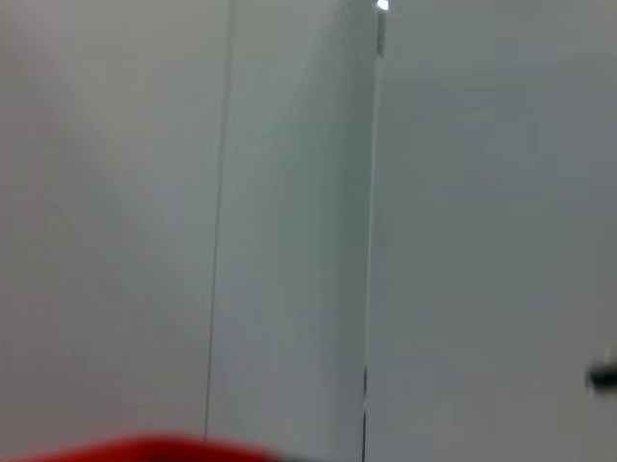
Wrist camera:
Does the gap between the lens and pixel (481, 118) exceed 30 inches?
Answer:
Yes.
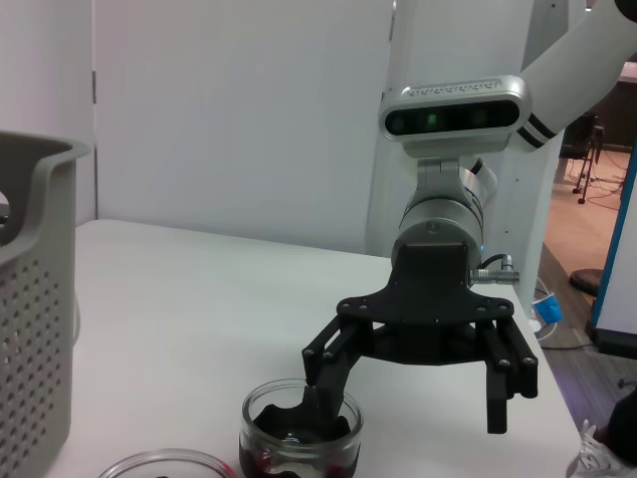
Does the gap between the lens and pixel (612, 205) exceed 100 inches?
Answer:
Yes.
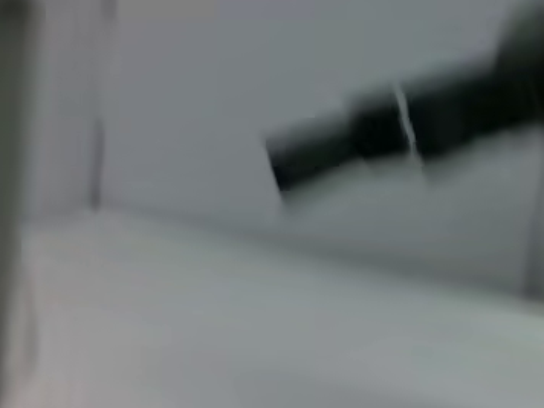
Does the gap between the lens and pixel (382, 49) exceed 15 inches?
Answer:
Yes.
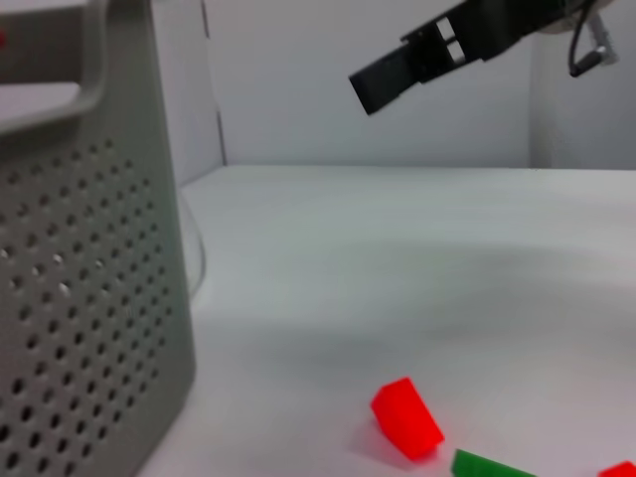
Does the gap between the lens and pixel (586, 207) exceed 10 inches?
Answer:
Yes.
